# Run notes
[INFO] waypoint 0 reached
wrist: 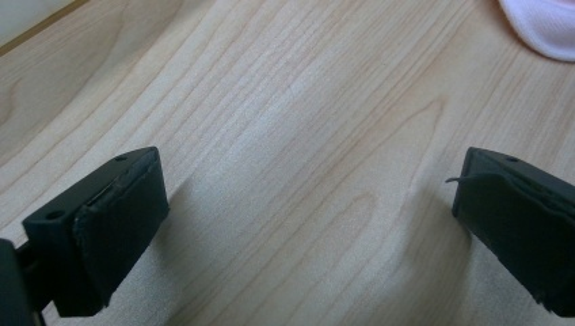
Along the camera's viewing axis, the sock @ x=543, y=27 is 4.7 inches out.
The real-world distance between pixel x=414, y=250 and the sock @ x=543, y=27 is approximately 4.3 inches.
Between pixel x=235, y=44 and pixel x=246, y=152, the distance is 2.0 inches.
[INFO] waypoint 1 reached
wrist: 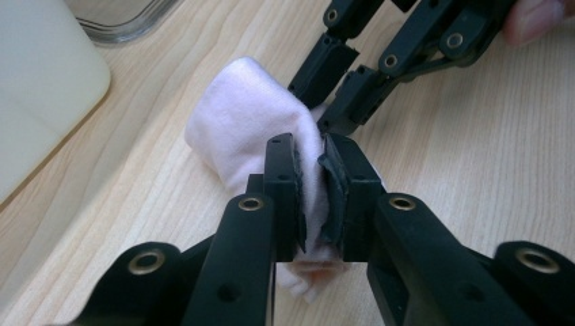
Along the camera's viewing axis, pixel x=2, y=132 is 5.4 inches out.
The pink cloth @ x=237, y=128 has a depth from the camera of 3.9 inches.
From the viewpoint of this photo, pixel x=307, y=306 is 4.7 inches away.
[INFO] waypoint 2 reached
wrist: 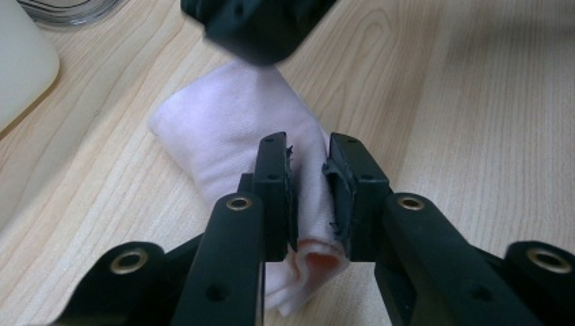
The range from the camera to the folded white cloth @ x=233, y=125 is 4.0 inches.
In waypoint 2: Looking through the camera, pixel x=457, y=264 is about 2.0 inches away.
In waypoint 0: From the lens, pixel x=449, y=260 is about 3.6 inches away.
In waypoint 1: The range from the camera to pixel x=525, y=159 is 5.6 inches.
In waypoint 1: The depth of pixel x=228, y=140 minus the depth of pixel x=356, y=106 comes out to -1.1 inches.
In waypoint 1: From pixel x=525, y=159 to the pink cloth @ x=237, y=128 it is 5.5 inches.
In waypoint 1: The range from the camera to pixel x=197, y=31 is 8.1 inches.
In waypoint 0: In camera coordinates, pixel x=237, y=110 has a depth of 4.3 inches.
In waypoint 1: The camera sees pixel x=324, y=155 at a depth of 3.6 inches.
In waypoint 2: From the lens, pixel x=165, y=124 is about 4.2 inches away.
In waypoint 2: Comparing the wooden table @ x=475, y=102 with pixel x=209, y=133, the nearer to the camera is pixel x=209, y=133.
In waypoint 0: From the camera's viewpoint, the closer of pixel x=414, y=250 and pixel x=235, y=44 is pixel x=414, y=250.
